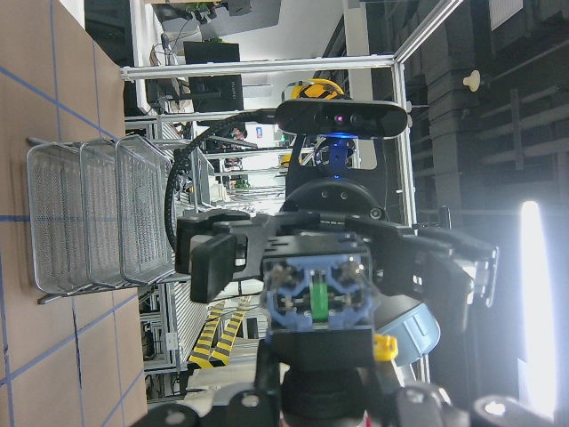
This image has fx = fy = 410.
In camera coordinates, point [9, 176] has a depth of 65.4 centimeters.
The estimated depth of point [418, 265] from the camera is 17.0 centimeters.
Point [285, 264] lies at roughly 12.8 centimeters from the camera.
Between point [357, 173] and point [387, 391], the more distant from the lens is point [357, 173].
